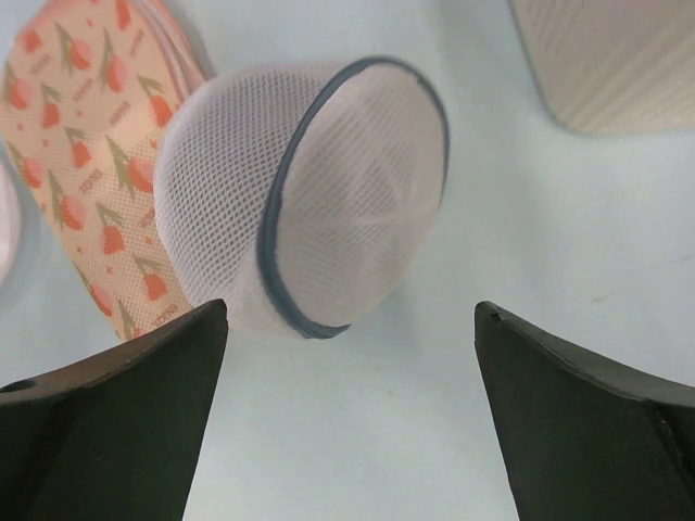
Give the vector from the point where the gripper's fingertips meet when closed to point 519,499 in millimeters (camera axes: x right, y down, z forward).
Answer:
(45, 45, -40)

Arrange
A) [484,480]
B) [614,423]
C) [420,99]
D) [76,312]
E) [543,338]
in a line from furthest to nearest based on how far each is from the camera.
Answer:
1. [76,312]
2. [484,480]
3. [420,99]
4. [543,338]
5. [614,423]

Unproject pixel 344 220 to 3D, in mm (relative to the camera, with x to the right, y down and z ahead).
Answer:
(-4, -22, 222)

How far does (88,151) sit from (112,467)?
1.116ft

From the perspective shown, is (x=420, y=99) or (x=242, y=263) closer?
(x=242, y=263)

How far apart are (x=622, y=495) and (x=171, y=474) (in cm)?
9.7

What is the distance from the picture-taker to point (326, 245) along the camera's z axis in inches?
8.73

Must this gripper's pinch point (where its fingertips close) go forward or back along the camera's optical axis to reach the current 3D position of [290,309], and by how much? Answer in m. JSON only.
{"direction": "forward", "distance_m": 0.077}

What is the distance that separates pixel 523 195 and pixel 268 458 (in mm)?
286

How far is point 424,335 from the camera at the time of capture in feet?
1.06

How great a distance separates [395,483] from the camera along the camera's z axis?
1.056 ft

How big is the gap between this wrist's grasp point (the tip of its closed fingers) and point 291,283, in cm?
7.6

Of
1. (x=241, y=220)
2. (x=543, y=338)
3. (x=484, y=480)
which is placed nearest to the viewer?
(x=543, y=338)

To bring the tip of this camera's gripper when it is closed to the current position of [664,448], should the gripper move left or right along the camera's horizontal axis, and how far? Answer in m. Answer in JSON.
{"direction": "right", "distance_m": 0.044}

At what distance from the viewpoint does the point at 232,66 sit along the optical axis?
0.36 meters

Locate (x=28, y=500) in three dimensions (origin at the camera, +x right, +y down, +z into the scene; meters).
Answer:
(-0.048, 0.036, 0.063)

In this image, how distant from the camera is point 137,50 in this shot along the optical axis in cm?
33.3

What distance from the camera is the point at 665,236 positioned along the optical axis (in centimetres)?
29.2

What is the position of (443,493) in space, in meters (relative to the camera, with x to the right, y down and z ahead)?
(0.068, 0.172, 0.315)

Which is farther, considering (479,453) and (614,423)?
(479,453)

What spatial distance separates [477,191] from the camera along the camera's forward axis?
318 millimetres

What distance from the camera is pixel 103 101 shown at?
1.134 feet

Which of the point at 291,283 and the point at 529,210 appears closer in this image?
the point at 291,283

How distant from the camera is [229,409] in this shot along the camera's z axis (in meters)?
0.35

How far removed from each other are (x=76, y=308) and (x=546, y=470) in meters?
0.41

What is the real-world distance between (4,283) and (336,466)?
0.35m

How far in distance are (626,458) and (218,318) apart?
115 millimetres
